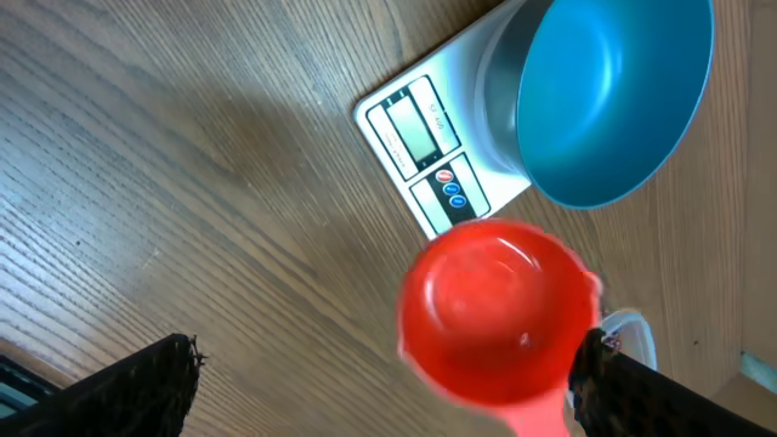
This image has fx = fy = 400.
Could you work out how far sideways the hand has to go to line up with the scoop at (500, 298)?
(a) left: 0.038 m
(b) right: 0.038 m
b
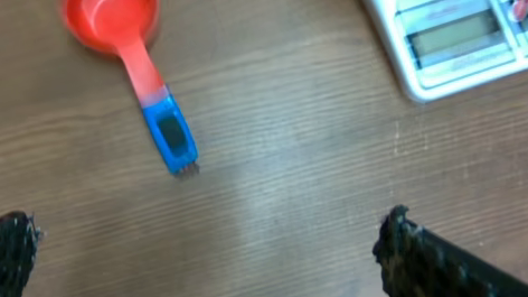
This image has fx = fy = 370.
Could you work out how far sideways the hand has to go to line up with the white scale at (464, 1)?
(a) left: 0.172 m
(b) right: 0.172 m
b
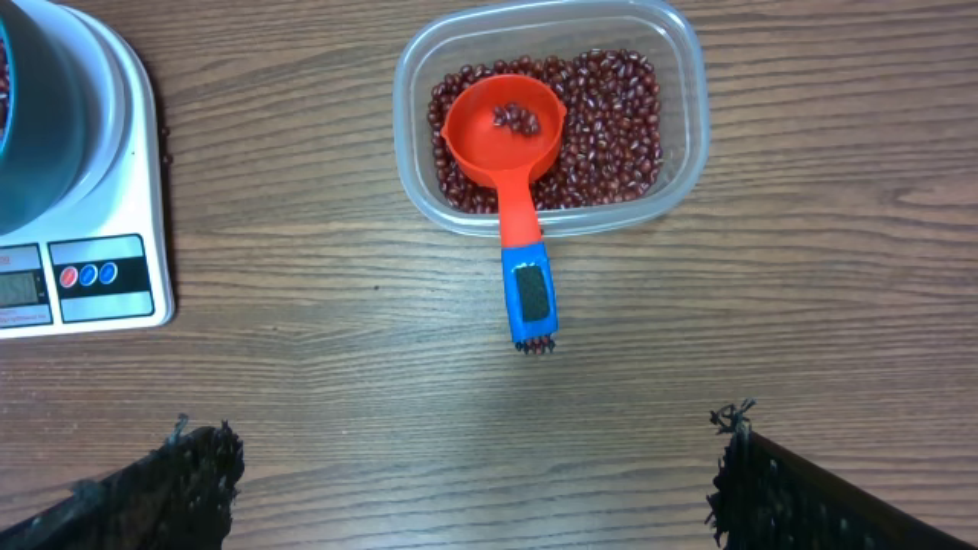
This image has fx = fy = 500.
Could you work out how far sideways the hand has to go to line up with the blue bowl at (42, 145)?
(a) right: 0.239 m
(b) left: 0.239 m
b
